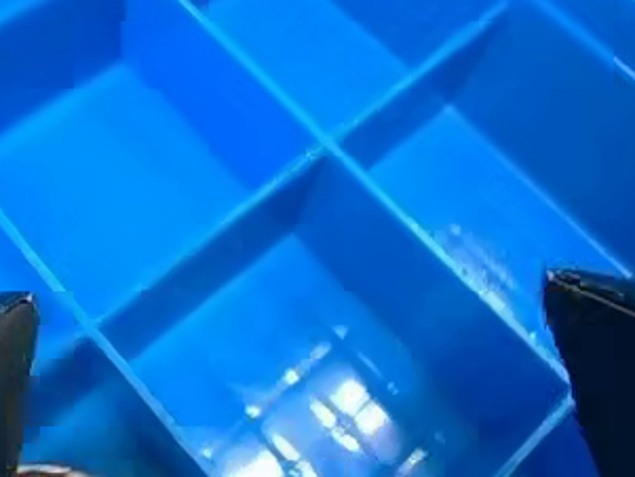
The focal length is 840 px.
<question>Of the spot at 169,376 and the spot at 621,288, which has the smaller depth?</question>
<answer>the spot at 621,288</answer>
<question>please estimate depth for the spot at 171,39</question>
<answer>192 mm</answer>
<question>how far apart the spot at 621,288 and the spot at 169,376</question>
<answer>117 mm</answer>
